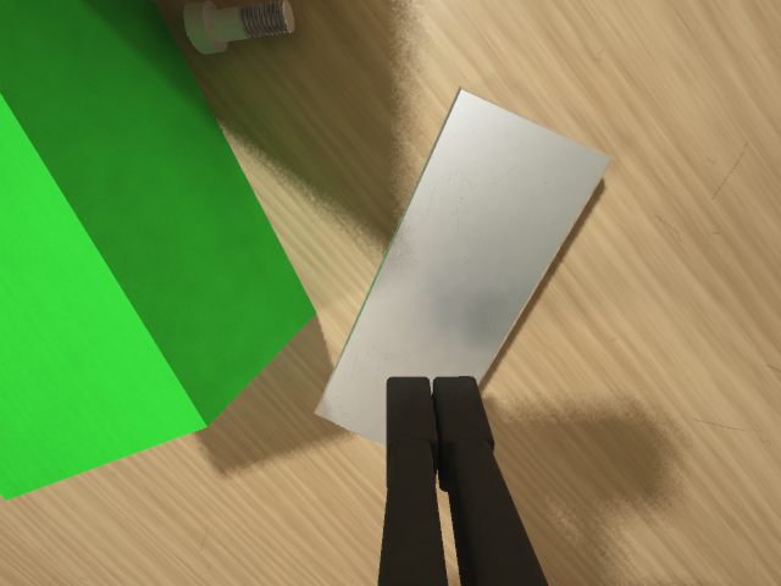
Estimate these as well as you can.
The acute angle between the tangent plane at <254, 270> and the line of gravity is 0 deg.
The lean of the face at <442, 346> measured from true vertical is 90 deg.
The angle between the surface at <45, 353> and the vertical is 90 deg.
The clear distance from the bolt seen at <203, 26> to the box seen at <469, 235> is 5.0 centimeters.
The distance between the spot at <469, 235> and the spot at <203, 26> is 9.3 centimeters.
